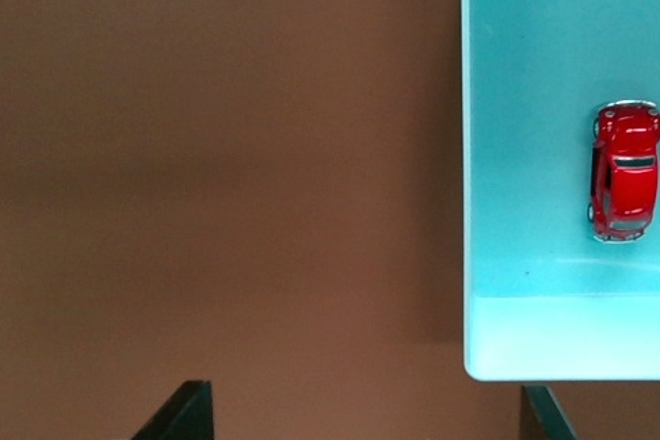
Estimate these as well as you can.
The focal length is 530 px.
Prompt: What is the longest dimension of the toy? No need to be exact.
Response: I make the toy about 11 centimetres.

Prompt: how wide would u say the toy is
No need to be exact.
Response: 5 centimetres, roughly.

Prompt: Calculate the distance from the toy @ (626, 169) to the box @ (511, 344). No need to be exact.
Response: Straight line: 16 centimetres.

